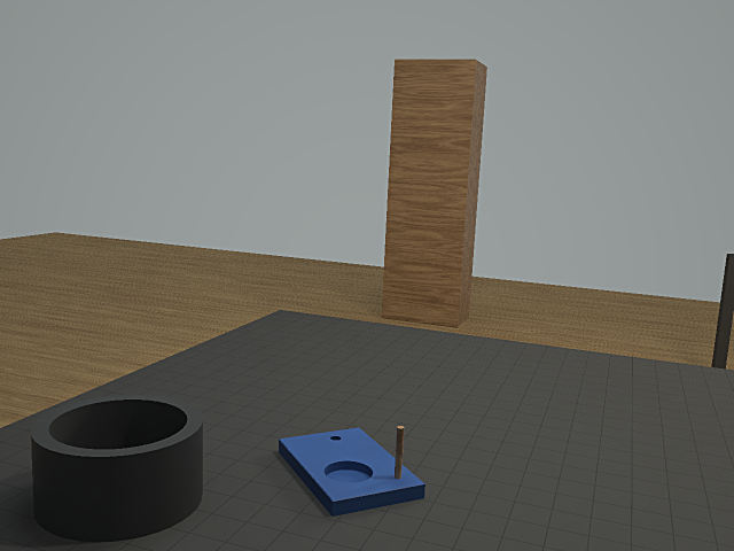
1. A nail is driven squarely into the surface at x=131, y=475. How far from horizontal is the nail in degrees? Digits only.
0
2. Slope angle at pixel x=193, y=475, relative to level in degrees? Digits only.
90
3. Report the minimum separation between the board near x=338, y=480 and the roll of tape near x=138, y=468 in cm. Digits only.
6.2
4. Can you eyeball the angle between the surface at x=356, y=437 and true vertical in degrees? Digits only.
90
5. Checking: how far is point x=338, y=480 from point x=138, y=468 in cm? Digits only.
13.1
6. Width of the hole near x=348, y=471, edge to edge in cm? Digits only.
3.1
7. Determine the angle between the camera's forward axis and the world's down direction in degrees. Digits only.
80
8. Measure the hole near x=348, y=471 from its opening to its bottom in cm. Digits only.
0.6
